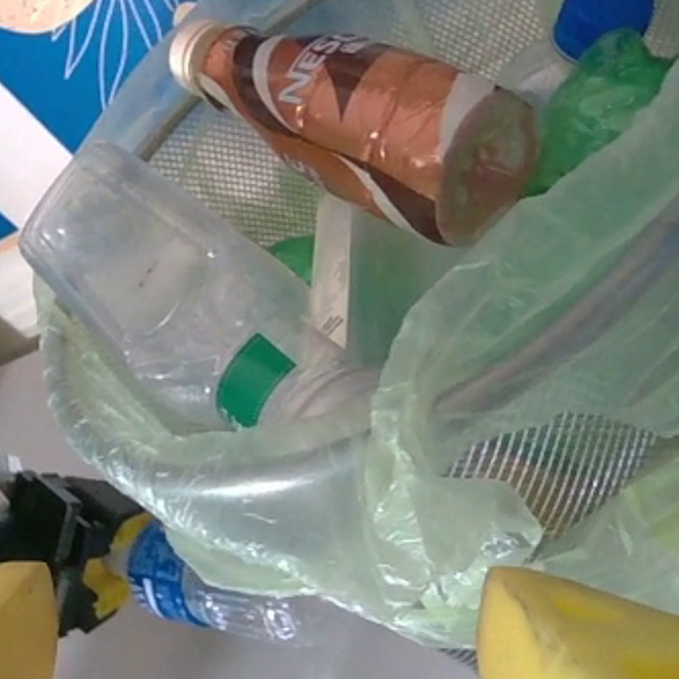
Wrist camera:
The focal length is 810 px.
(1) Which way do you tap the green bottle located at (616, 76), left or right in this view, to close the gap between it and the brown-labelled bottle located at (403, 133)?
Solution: left
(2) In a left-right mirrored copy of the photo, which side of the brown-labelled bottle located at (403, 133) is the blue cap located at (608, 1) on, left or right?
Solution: left
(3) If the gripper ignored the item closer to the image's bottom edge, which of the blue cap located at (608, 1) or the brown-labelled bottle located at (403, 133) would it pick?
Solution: the blue cap
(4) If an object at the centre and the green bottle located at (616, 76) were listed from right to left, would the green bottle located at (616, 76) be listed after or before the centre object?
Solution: before
